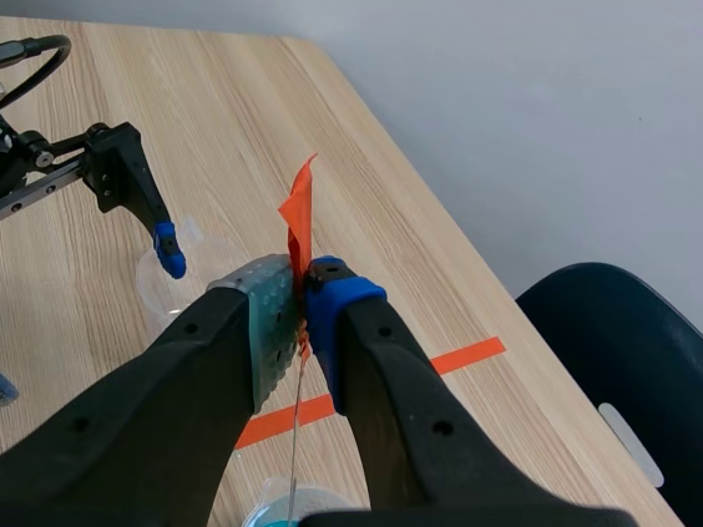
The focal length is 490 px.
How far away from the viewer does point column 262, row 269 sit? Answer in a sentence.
Judging by eye, point column 262, row 269 is 116 mm from the camera.
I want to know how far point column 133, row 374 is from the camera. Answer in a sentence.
The distance between the lens and point column 133, row 374 is 73 mm.
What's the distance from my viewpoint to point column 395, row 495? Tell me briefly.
Point column 395, row 495 is at a depth of 69 mm.
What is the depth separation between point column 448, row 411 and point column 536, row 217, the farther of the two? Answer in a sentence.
Point column 536, row 217 sits deeper in the scene than point column 448, row 411, by 1027 mm.
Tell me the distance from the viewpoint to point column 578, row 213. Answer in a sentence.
From the lens, point column 578, row 213 is about 1067 mm away.
